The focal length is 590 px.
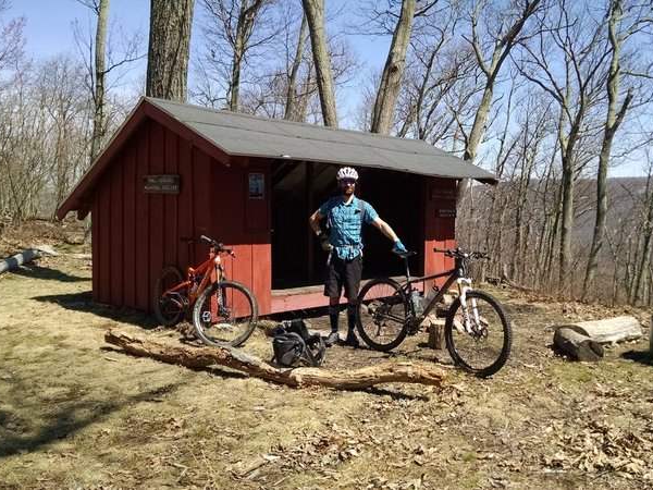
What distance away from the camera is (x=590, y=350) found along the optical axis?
21.6 ft

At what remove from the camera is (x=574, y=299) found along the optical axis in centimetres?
1111

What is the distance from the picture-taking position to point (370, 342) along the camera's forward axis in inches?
260

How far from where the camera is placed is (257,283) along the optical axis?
7.71 m

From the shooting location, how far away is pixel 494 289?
12.2 metres

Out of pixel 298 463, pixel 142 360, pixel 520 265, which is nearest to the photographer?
pixel 298 463

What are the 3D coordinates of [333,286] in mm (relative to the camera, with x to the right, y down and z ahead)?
(79, 455, 6413)

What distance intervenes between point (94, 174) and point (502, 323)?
6195mm

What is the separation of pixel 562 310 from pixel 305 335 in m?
5.60

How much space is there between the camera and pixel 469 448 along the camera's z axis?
13.5 feet

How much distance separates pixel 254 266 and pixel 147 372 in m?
2.25

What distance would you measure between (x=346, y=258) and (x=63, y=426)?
3.11m

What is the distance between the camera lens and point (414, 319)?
6.25 metres

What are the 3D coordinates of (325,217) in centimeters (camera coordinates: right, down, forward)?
(0, -31, 655)

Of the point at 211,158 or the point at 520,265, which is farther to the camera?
the point at 520,265

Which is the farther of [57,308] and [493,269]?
[493,269]

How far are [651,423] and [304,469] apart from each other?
9.14 feet

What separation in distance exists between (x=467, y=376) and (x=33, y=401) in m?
3.84

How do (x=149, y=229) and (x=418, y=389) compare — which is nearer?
(x=418, y=389)

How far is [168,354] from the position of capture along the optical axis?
607 cm

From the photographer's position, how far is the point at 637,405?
5.00m

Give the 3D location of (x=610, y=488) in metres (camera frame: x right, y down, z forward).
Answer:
(1.70, 1.46, 3.46)

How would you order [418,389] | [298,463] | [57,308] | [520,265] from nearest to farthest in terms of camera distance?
[298,463]
[418,389]
[57,308]
[520,265]
